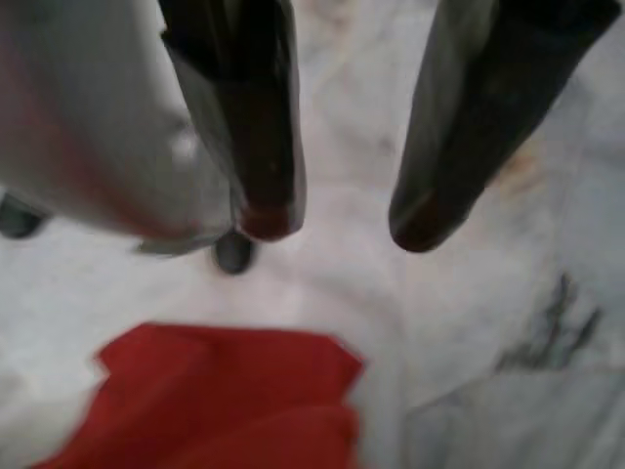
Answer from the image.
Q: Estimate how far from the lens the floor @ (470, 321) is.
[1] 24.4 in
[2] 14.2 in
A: 1
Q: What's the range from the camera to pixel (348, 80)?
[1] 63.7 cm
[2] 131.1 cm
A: 1
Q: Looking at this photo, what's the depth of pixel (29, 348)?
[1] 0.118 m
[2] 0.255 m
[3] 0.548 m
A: 3
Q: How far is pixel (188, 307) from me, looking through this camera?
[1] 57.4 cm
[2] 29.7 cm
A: 1
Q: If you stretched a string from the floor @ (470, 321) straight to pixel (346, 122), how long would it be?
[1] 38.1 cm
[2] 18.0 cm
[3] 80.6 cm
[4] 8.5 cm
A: 1
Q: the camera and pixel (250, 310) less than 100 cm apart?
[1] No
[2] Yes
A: 2
